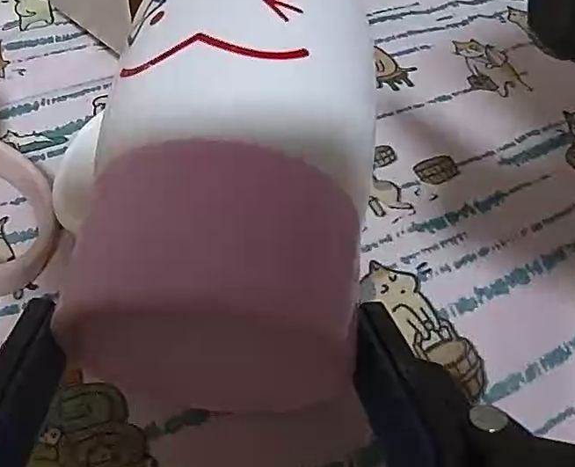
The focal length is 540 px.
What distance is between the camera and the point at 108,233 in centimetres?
9.8

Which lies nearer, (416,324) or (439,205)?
(416,324)

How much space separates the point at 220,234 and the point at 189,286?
0.011 meters

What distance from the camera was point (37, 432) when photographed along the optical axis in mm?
88

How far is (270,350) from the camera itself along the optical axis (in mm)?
100

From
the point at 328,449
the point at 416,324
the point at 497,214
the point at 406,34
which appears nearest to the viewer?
the point at 328,449

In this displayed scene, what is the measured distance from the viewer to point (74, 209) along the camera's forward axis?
0.524ft

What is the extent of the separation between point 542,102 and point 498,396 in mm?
136

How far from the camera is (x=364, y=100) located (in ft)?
0.415

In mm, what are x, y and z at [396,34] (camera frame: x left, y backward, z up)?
(-55, -246, 94)

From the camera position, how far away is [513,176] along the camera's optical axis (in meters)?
0.188

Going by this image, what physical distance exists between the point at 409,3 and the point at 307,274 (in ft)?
0.732

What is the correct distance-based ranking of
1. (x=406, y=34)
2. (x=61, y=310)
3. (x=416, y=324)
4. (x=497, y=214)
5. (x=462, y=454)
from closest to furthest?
(x=462, y=454) < (x=61, y=310) < (x=416, y=324) < (x=497, y=214) < (x=406, y=34)

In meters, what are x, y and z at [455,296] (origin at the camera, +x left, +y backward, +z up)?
(-0.051, -0.157, -0.020)

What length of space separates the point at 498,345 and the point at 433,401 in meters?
0.072

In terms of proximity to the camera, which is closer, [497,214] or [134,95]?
[134,95]

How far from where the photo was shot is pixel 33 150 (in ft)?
0.646

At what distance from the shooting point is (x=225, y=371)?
107 mm

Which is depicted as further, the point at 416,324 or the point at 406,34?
the point at 406,34

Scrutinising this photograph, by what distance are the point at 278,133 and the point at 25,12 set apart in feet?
0.753

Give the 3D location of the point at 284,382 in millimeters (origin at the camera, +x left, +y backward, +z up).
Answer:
(0, -111, -31)

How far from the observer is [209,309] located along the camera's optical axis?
90 millimetres

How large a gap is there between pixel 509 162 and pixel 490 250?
0.144 ft
